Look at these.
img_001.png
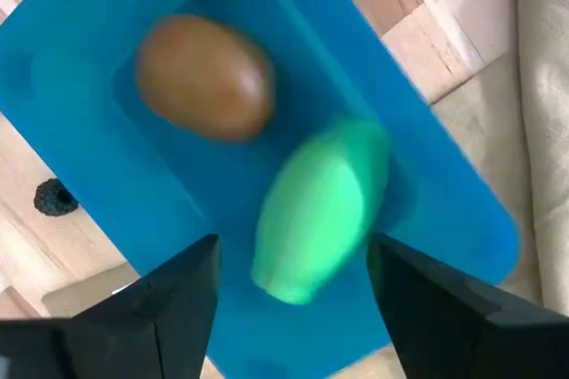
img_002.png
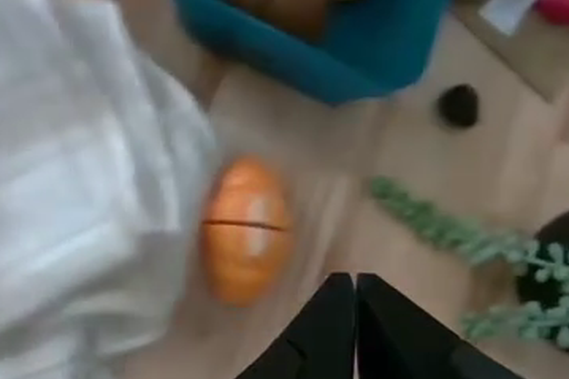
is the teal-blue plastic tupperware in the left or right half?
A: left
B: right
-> B
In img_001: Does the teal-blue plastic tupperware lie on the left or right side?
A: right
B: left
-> B
